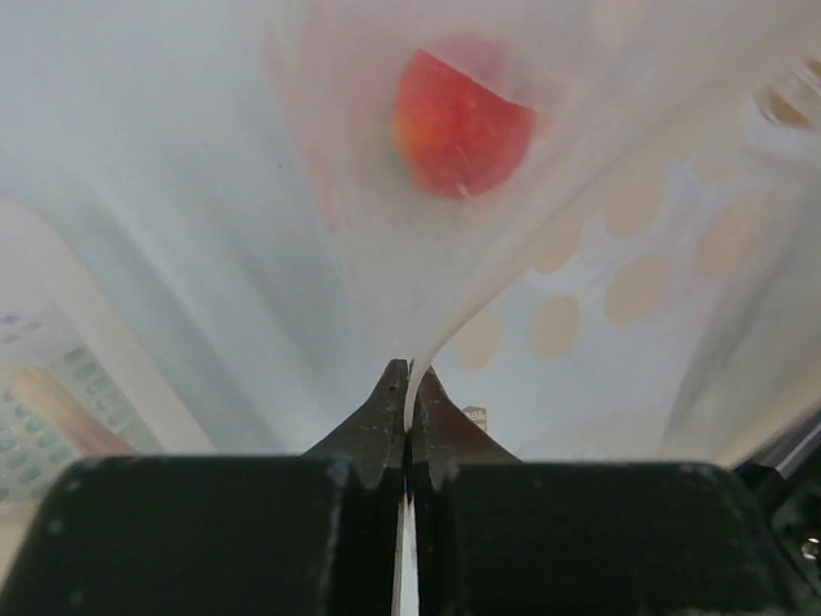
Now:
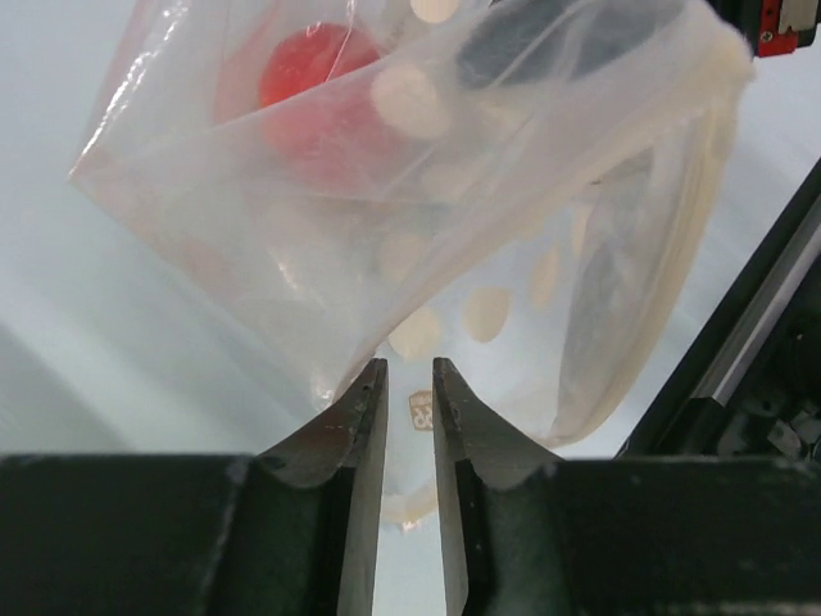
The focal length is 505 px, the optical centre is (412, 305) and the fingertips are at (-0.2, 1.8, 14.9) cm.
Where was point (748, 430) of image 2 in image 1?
[804, 509]
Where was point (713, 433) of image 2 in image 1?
[771, 501]
